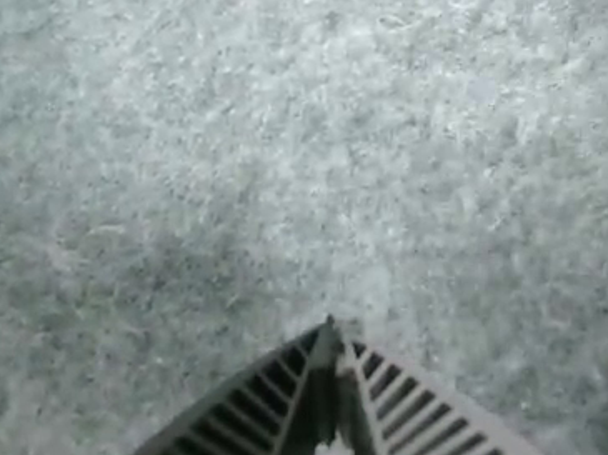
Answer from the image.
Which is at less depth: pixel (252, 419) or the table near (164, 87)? pixel (252, 419)
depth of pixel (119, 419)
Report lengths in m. about 0.171 meters
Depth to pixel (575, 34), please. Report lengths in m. about 0.177 meters
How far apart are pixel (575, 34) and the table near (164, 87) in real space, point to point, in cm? about 10.0 centimeters
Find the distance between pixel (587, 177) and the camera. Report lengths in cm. about 16.8 centimeters
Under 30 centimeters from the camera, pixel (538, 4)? yes
